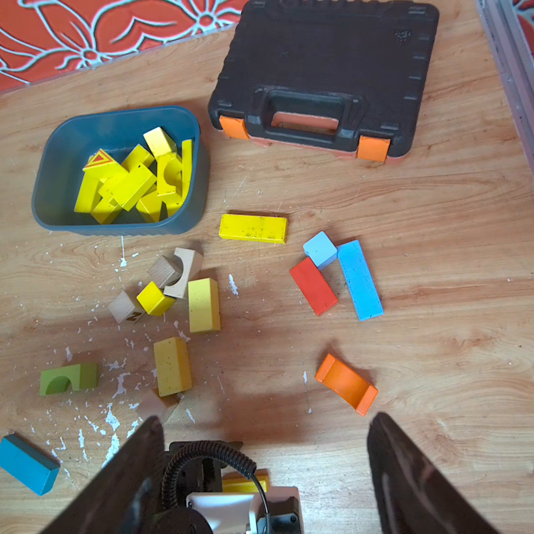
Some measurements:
How far is it, along the gripper's heading, from the fingertips to the short yellow block at column 240, row 227?
A) 0.147 m
B) 0.315 m
C) 0.069 m

B)

How far across, left or right, is the short yellow block at column 240, row 227 from the jaws?
A) left by 0.042 m
B) right by 0.042 m

A)

